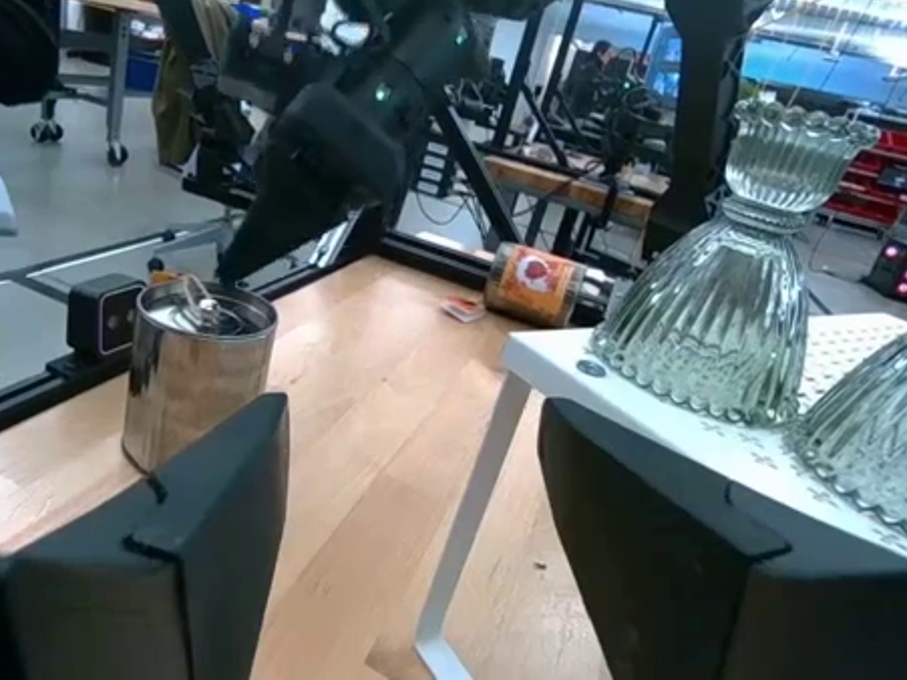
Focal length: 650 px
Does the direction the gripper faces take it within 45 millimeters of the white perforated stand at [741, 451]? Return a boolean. False
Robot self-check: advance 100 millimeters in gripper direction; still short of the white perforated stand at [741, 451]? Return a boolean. False
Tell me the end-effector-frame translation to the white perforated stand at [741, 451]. Right by 94 millimeters; down by 42 millimeters; forward by 59 millimeters
